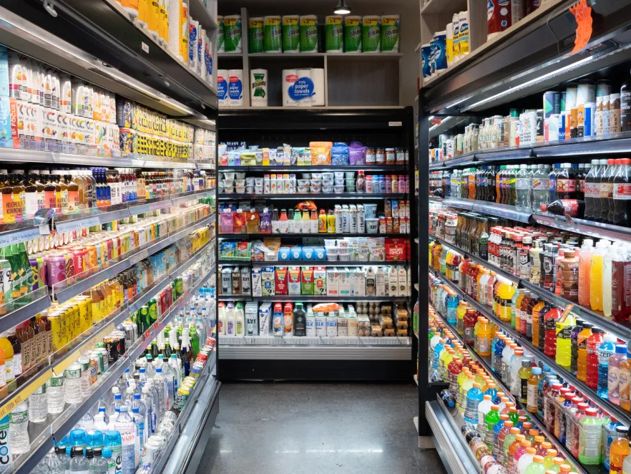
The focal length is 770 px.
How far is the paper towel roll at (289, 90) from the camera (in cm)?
683.6
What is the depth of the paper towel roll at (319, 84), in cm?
681.6
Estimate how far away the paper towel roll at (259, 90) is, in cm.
684.8
